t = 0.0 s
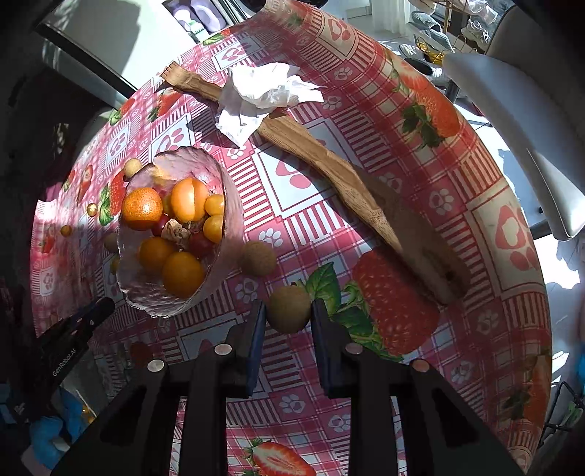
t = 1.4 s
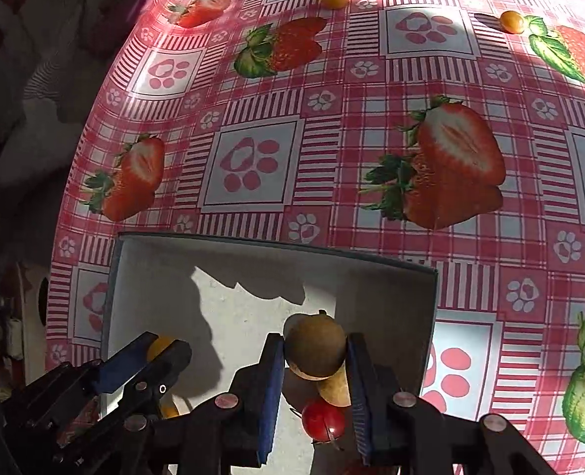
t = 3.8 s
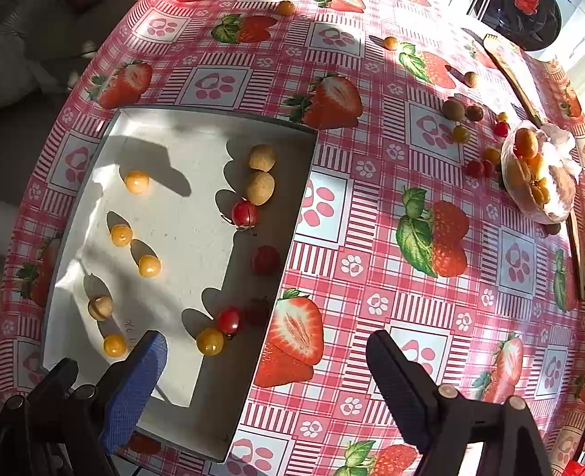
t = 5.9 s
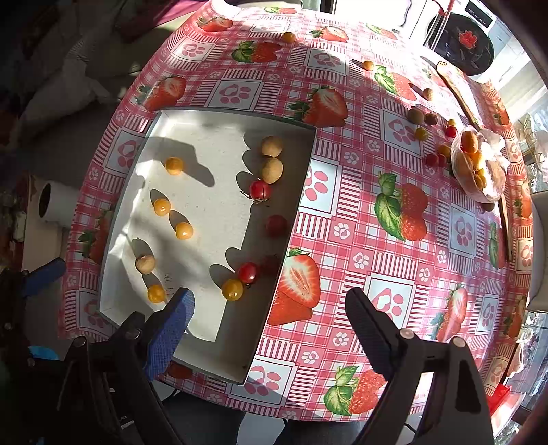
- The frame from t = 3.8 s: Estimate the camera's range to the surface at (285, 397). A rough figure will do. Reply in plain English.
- It's 0.22 metres away.
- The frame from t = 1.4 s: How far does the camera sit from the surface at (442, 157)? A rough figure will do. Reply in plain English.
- The surface at (442, 157) sits about 0.16 metres away.
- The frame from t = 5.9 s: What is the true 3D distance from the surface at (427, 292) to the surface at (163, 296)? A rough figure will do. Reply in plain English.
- That's roughly 0.33 metres.
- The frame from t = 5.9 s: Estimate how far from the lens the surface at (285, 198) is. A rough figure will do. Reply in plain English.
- 0.23 metres from the camera.
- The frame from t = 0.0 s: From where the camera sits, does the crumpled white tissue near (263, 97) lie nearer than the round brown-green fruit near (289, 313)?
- no
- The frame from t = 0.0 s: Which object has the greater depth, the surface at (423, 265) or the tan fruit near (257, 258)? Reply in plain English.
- It would be the tan fruit near (257, 258).
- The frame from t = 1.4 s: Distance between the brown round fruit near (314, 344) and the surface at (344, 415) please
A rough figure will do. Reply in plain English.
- Roughly 0.06 metres in a straight line.
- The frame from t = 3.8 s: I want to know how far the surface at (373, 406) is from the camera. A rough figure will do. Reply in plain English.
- Its depth is about 0.21 metres.
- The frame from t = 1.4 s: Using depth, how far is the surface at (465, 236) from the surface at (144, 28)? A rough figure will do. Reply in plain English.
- I'd say 0.38 metres.
